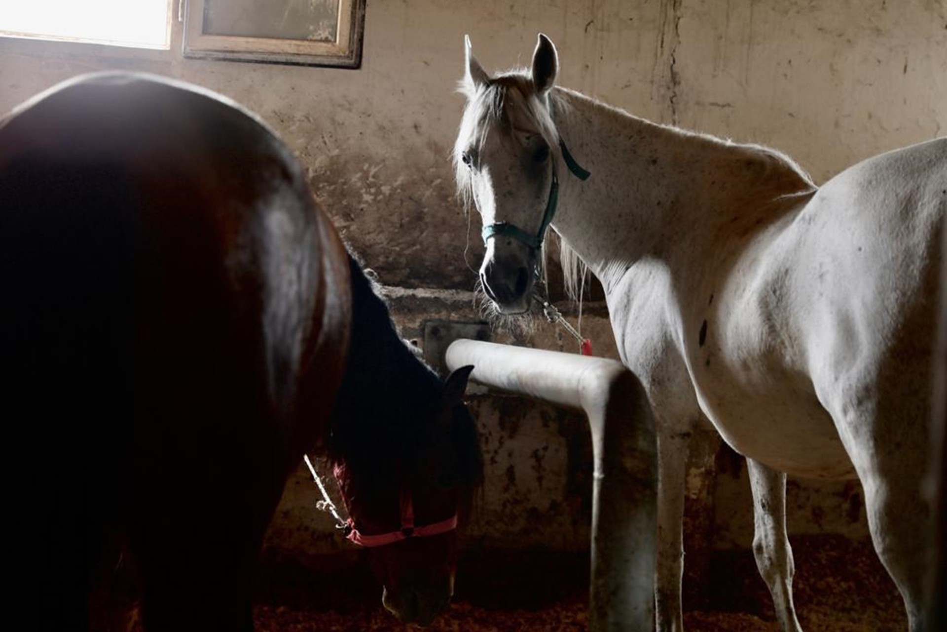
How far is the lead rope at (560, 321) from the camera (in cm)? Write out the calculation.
Opposite edges: (533, 296), (592, 354)
True size ≈ 29.7 cm
Apparent size = sqrt((592 - 533)^2 + (354 - 296)^2) = 83 px
Focal length ≈ 760 px
Depth = focal length * true size / apparent size = 760 * 29.7 / 83 = 272.0 cm
